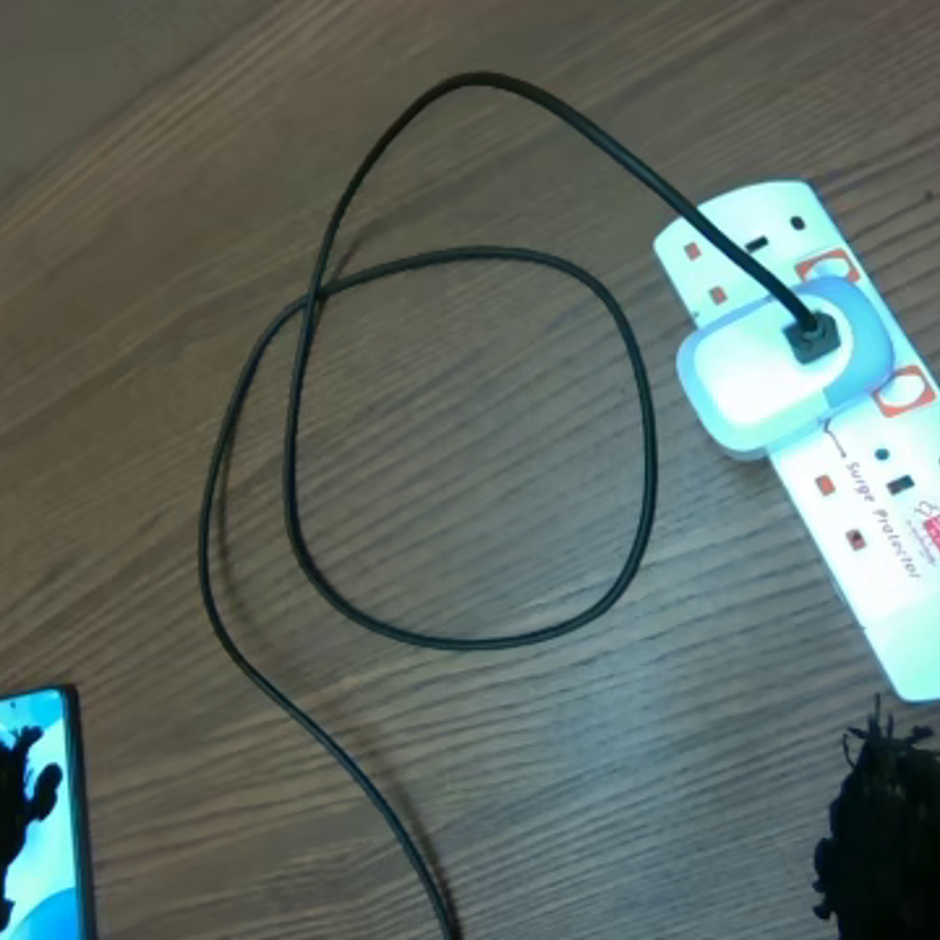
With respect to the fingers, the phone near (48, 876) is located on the left.
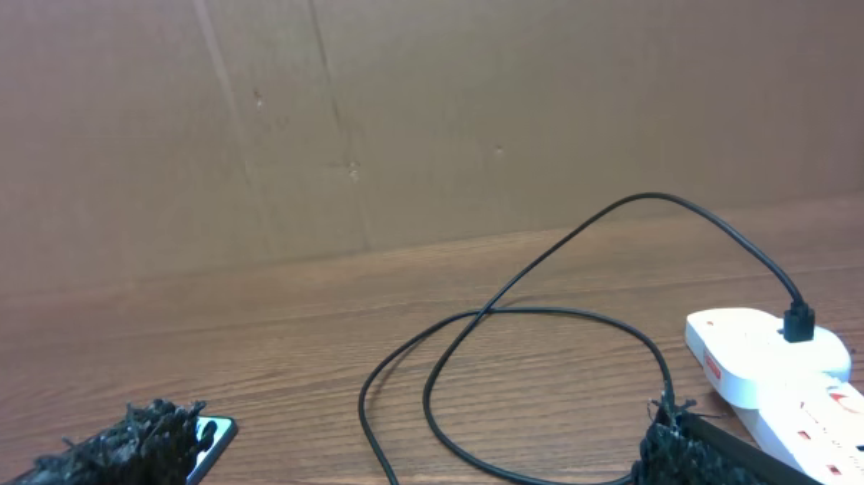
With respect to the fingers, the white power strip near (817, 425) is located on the right.
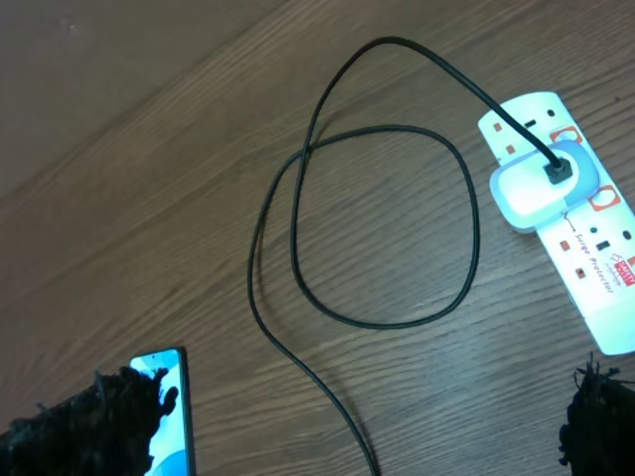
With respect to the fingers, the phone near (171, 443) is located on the left.
